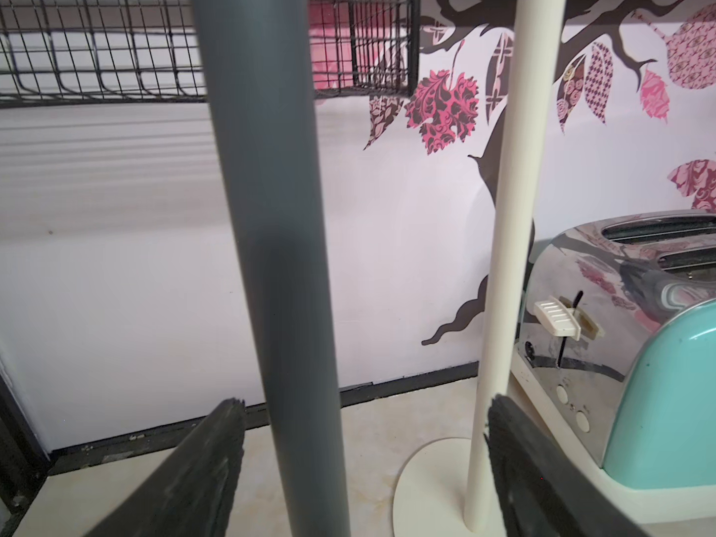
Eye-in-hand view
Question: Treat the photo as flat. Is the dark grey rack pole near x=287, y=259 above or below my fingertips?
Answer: above

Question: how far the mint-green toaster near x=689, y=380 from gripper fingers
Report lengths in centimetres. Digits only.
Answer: 26.6

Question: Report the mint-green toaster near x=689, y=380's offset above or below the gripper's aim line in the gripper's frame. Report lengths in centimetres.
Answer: 10.2 down

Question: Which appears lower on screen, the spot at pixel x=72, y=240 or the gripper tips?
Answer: the gripper tips

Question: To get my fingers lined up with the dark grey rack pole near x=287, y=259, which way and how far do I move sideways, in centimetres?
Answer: 1.5 to the left

